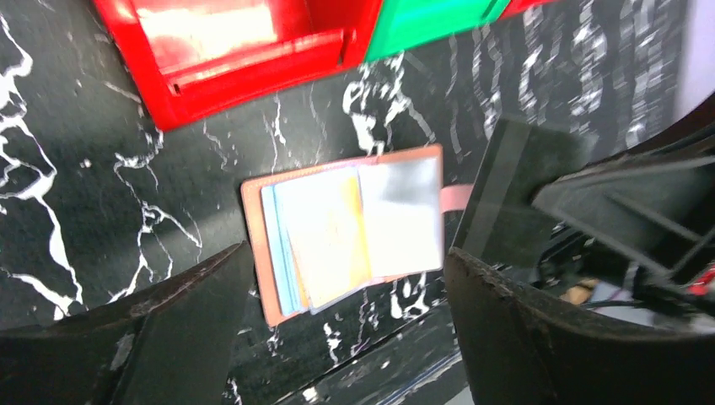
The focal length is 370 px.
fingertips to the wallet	11.2cm
